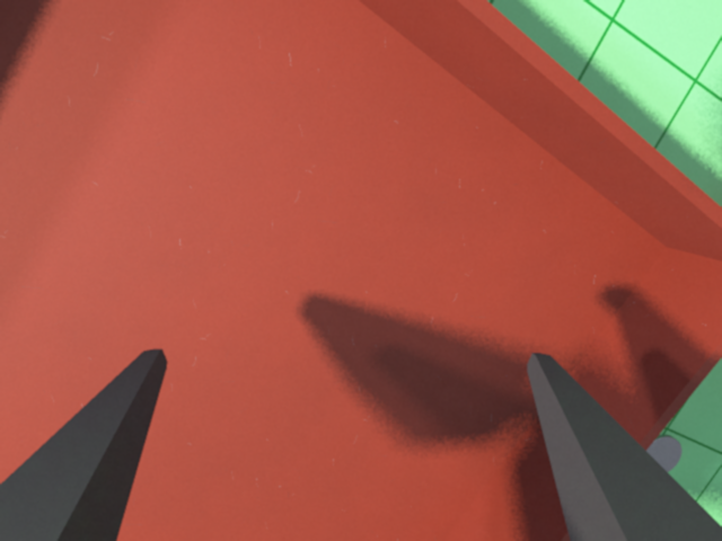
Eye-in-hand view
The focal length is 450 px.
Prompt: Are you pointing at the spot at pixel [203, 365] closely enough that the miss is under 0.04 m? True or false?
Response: False

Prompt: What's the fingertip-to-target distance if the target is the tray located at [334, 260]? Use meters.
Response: 0.044 m

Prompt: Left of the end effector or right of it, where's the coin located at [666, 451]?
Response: Right

